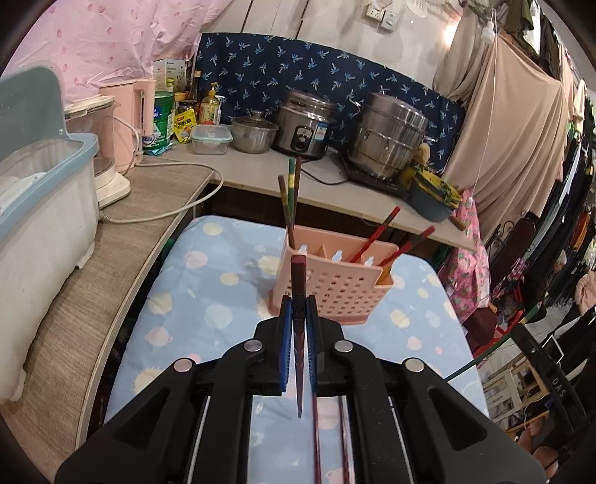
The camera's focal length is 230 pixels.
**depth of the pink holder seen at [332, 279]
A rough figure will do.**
31 cm

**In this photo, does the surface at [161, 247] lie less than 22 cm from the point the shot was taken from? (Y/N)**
N

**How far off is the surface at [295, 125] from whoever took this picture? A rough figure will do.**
79 cm

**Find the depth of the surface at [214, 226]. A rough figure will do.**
50 cm

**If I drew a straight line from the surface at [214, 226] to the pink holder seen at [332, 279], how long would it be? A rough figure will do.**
31 cm

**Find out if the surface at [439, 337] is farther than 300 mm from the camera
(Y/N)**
Y

